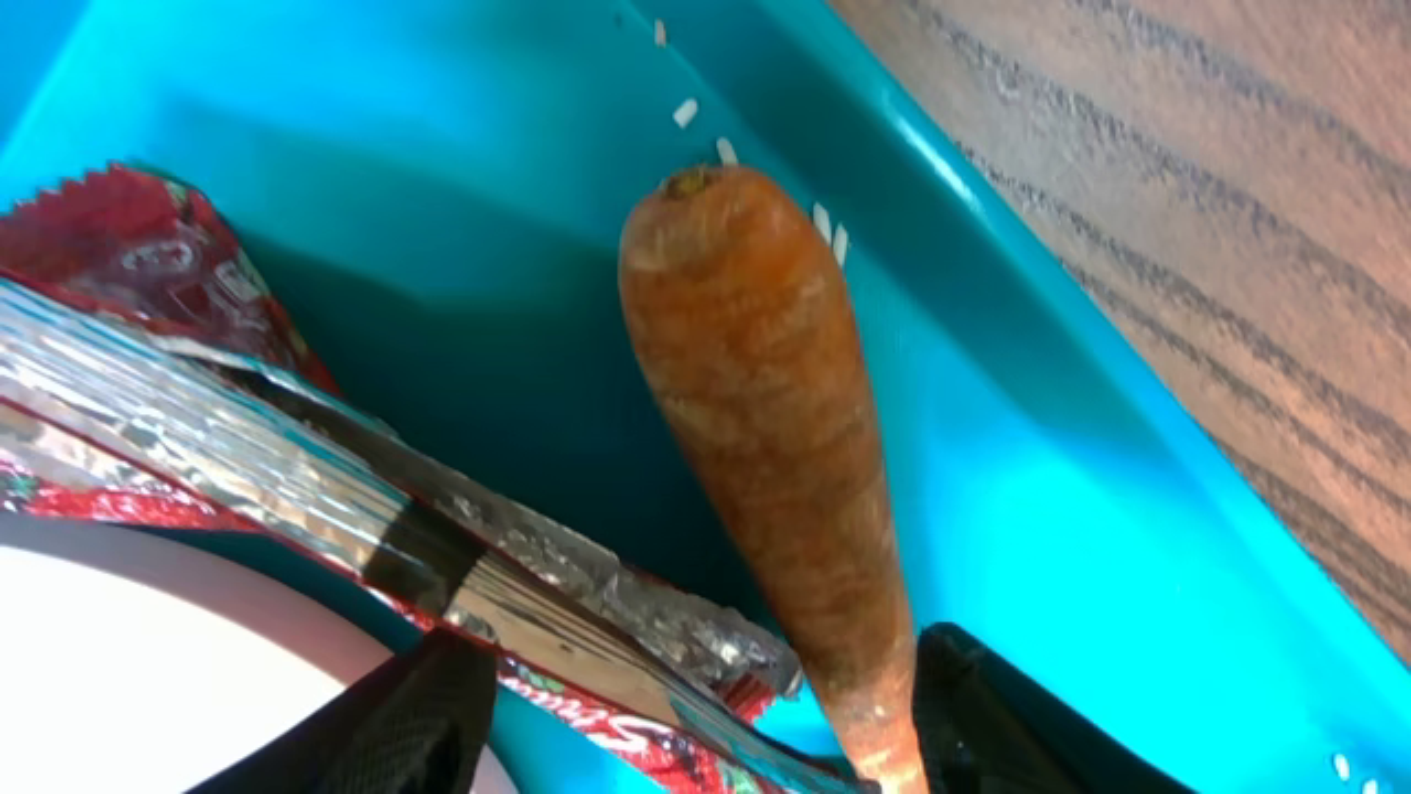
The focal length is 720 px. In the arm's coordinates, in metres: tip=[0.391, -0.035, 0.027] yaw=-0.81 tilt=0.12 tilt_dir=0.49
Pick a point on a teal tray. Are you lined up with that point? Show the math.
Teal tray: pixel (424, 142)
Spot straight below the gripper: (700, 652)
Error right in the picture ≈ -0.040 m
Error up in the picture ≈ 0.064 m
Picture right, in the arm's axes = (cos(yaw), sin(yaw)) = (cos(-0.81), sin(-0.81)) = (0.689, -0.724)
Picture up, in the arm's axes = (-sin(yaw), cos(yaw)) = (0.724, 0.689)
Move = error right × picture right + error up × picture up = -0.040 × (0.689, -0.724) + 0.064 × (0.724, 0.689) = (0.019, 0.073) m
New position = tip + move = (0.391, -0.035) + (0.019, 0.073) = (0.410, 0.038) m
Length of the move = √(0.019² + 0.073²) = 0.075 m
Lined up (within 0.02 m)? 0.075 ≥ 0.02, so no
